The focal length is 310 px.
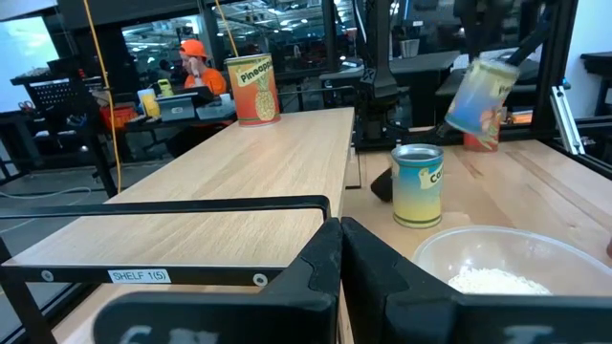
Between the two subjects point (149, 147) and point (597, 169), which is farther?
point (149, 147)

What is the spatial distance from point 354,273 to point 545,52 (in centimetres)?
75.7

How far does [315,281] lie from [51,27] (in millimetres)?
4263

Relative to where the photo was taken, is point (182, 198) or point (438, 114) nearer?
point (182, 198)

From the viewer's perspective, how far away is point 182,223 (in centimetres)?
19.6

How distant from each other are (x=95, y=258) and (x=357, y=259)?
0.162 meters

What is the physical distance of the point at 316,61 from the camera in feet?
11.132

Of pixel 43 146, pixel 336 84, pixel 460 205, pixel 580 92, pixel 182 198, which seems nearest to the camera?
pixel 182 198

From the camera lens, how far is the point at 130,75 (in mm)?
3380

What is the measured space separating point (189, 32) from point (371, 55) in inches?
127.34

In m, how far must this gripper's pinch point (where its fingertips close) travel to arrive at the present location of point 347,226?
0.013

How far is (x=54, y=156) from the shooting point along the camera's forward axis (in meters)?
3.444

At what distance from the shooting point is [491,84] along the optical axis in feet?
1.512

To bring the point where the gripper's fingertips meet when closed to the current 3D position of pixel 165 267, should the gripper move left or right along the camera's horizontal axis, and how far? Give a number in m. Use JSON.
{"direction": "left", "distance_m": 0.083}

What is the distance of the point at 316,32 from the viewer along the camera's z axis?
3.302m

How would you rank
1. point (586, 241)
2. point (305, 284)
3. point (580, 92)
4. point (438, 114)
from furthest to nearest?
point (580, 92) > point (438, 114) > point (586, 241) > point (305, 284)

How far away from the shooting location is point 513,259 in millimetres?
307

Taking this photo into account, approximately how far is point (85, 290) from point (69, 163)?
4.073m

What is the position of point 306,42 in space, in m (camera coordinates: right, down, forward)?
(-0.025, -1.433, 3.339)

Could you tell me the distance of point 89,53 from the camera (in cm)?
314.1

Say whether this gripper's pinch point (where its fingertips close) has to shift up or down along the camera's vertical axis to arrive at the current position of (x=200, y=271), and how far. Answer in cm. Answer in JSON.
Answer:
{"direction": "down", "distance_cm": 3.0}

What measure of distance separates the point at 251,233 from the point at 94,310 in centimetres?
30.5

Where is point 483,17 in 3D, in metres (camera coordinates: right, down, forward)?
(0.243, -0.219, 0.426)

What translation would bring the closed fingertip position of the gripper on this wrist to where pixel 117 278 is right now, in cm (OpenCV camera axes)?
(-11.2, 3.6, 5.4)

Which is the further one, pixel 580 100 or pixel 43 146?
pixel 43 146

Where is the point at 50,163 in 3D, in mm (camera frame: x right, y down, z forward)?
(-3013, -128, 3566)

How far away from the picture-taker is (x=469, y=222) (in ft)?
1.382
